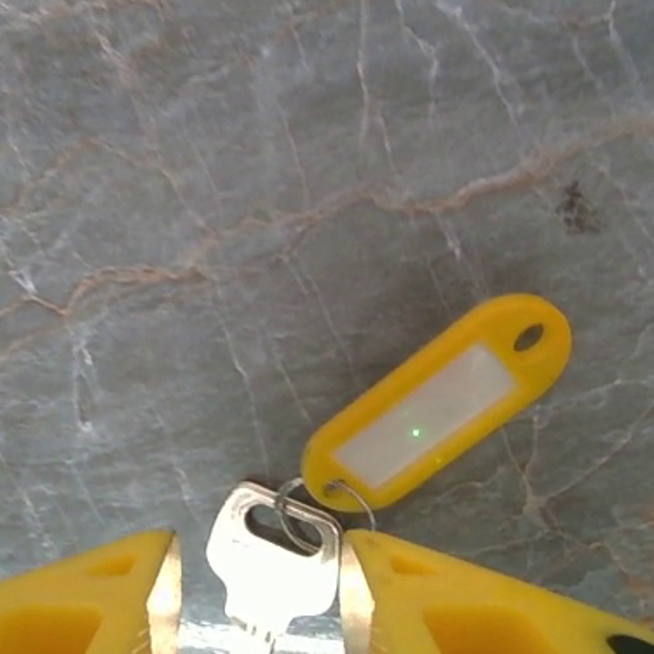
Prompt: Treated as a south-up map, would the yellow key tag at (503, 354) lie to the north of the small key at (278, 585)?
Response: No.

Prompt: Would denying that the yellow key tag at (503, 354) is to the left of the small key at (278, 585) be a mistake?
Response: No.

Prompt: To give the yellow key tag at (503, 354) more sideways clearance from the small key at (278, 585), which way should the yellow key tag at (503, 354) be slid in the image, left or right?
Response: Right.

